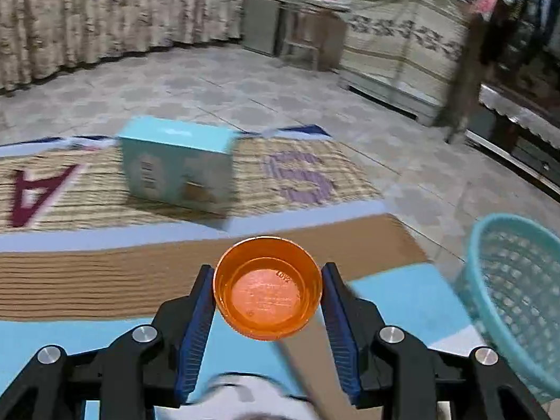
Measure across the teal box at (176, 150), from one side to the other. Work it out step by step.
True size: about 7.8 cm
Edges: (169, 203), (181, 122)
Size in the image = sqrt((181 - 169)^2 + (203 - 122)^2) = 82 px
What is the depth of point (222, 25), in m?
2.639
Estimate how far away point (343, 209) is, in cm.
33.5
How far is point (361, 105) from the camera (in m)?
1.954
